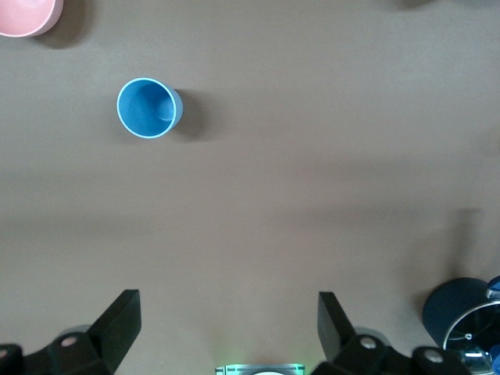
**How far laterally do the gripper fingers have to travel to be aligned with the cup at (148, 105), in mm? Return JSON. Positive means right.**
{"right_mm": -153}

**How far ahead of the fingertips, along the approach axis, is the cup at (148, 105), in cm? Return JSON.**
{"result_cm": 34.6}

